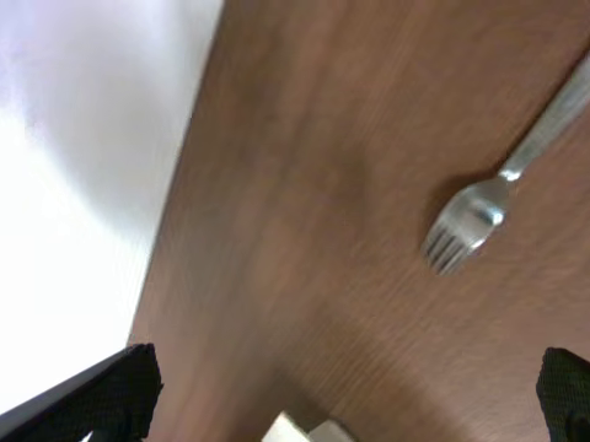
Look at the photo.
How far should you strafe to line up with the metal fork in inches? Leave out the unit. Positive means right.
+2.6
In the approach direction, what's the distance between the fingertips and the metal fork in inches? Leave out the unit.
5.0
